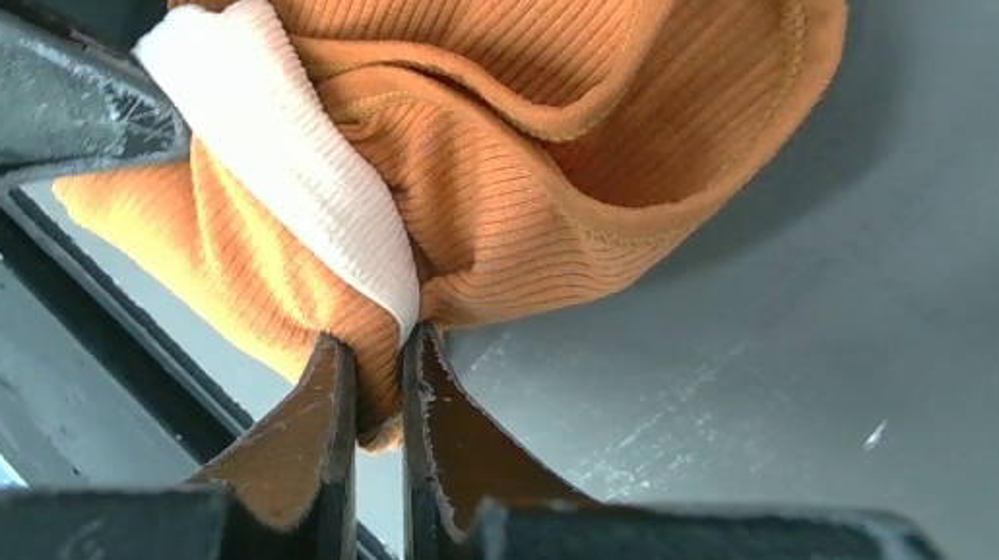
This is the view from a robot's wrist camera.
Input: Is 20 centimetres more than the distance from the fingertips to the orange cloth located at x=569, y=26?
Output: yep
